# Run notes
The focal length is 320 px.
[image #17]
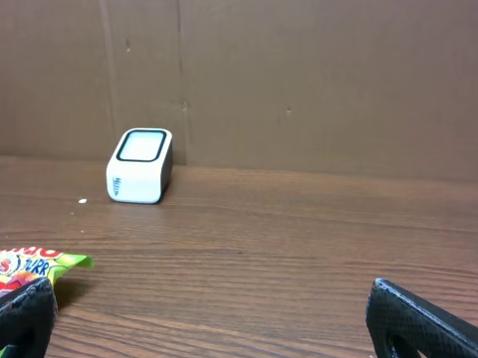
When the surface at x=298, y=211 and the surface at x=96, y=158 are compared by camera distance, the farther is the surface at x=96, y=158.
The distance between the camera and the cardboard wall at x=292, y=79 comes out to 574 millimeters.
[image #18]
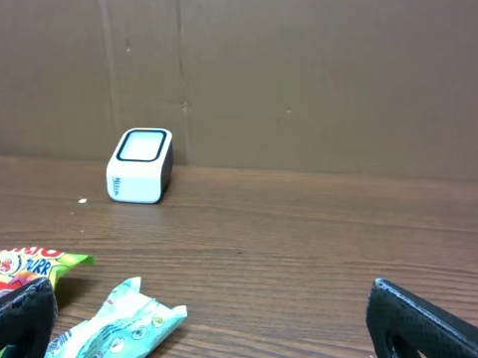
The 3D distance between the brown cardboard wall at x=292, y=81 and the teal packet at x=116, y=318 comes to 471 millimeters.
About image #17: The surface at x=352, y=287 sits 361 millimeters from the camera.
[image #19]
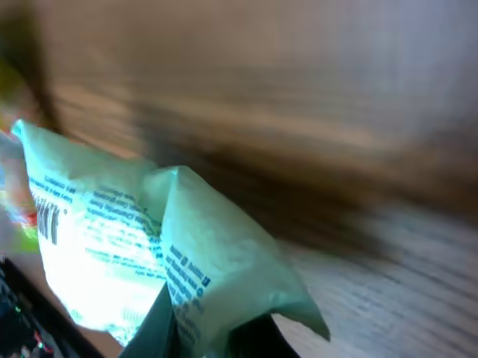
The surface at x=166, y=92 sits 128 millimeters from the camera.
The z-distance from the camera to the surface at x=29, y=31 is 172 millimeters.
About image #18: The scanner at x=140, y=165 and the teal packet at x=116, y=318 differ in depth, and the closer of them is the teal packet.
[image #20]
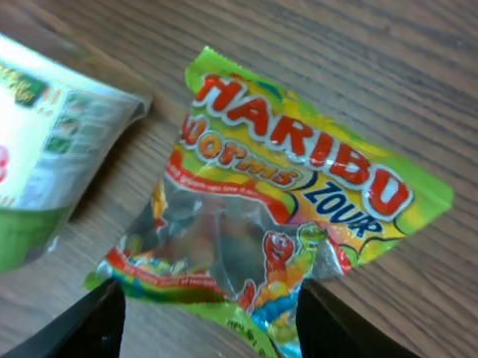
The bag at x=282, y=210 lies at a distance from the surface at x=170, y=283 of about 71 millimeters.
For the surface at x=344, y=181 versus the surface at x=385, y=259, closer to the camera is the surface at x=344, y=181.
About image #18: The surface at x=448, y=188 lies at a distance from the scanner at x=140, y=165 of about 524 millimeters.
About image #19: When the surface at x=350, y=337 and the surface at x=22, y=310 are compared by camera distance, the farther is the surface at x=22, y=310.
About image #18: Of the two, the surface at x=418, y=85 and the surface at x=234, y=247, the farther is the surface at x=418, y=85.
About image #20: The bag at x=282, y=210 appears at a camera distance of 158 millimeters.
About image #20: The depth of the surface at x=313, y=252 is 162 millimeters.
